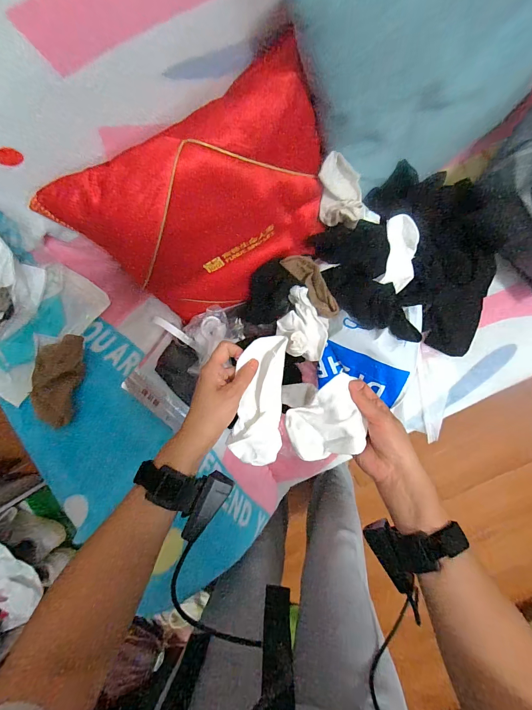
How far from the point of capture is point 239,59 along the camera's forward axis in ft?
1.14

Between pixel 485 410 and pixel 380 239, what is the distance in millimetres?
977

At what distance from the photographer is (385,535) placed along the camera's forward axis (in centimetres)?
36.2

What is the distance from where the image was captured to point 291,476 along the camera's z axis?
0.67m

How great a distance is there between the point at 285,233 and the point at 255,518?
490mm

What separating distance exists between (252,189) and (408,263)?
0.27 m

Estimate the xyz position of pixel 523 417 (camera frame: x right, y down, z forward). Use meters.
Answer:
(0.906, 0.219, 1.088)

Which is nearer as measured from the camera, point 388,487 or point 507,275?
point 388,487

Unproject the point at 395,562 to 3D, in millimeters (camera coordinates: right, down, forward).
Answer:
(145, 233, 348)

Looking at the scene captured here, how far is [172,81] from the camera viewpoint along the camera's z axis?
0.34 metres

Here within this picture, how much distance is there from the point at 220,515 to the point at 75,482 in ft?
0.74

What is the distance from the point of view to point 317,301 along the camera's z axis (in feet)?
1.75

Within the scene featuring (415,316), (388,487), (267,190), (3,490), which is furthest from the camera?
(3,490)

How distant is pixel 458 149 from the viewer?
530 mm

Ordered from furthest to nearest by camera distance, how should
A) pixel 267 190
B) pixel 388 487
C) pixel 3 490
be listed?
pixel 3 490 → pixel 267 190 → pixel 388 487

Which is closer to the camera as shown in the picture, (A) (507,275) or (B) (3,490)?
(A) (507,275)

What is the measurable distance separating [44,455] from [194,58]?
0.54 m

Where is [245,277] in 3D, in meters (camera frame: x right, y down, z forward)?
(-0.036, -0.133, 0.535)

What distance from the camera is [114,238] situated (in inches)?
15.96

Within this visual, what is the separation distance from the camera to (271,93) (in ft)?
1.10

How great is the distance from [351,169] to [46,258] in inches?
17.68

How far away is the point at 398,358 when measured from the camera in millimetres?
529

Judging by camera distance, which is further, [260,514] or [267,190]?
[260,514]
